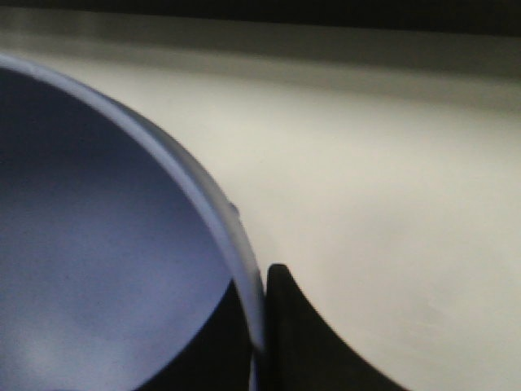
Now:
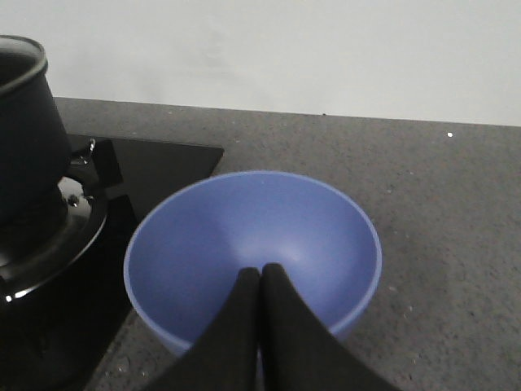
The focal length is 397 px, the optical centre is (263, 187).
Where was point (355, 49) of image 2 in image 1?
out of view
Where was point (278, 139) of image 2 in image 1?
out of view
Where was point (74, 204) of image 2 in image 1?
out of view
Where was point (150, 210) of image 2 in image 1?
out of view
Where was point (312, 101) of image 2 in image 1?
out of view
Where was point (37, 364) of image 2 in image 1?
out of view
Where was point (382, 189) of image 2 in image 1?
out of view
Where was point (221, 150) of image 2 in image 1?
out of view
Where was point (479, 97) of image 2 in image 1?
out of view
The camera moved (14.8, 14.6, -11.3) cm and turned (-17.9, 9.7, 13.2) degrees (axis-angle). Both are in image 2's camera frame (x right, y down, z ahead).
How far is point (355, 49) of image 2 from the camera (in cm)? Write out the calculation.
Same point in image 1: out of view, so can't triangulate
Estimated depth ≈ 47.1 cm
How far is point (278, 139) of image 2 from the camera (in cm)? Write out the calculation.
Same point in image 1: out of view, so can't triangulate
Estimated depth ≈ 47.0 cm
